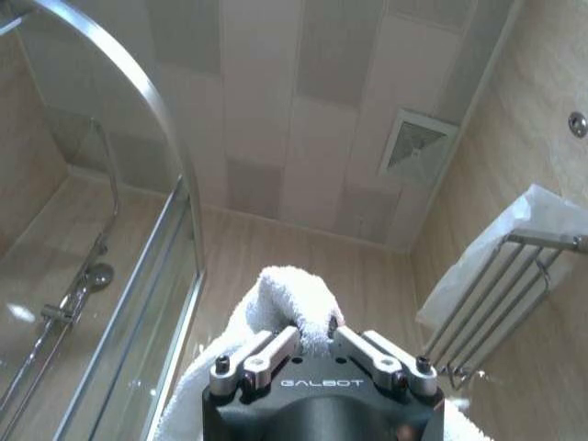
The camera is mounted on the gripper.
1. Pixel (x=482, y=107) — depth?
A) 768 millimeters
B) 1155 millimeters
B
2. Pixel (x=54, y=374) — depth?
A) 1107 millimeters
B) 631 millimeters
A
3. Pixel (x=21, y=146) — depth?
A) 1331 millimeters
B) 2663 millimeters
A
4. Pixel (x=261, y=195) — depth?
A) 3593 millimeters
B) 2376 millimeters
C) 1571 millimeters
C
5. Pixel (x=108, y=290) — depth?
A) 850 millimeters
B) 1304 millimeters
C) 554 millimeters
B
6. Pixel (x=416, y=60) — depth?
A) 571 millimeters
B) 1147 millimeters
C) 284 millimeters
B
